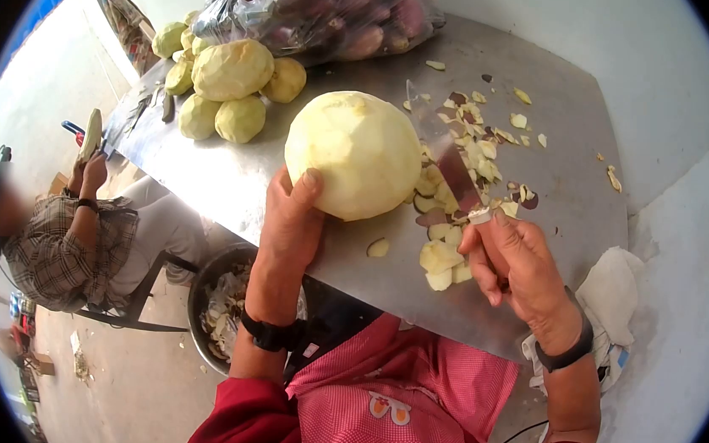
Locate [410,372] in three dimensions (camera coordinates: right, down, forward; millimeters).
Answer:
(100, 275, 410)

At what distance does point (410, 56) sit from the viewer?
1.537ft

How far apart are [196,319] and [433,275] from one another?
3.597 feet

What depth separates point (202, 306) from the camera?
38.73 inches

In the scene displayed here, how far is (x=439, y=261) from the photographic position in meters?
0.272

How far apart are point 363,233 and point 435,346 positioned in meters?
0.306

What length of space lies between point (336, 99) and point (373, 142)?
0.053 metres

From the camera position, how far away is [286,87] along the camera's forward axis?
0.392 m

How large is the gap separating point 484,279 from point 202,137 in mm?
473

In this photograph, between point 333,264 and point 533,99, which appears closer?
point 333,264

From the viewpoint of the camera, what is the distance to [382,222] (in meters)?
0.310

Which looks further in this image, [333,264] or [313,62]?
[313,62]

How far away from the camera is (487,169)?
308mm

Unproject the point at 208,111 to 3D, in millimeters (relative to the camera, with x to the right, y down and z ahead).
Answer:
(-250, -187, 366)

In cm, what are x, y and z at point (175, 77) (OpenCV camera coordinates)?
(-46.5, -37.1, 47.6)

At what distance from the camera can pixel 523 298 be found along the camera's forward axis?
0.168 metres

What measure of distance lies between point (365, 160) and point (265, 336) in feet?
0.723

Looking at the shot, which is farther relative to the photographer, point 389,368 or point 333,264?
point 389,368

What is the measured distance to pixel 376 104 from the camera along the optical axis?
0.208 meters

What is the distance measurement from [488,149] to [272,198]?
0.978 feet

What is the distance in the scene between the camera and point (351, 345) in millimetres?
380
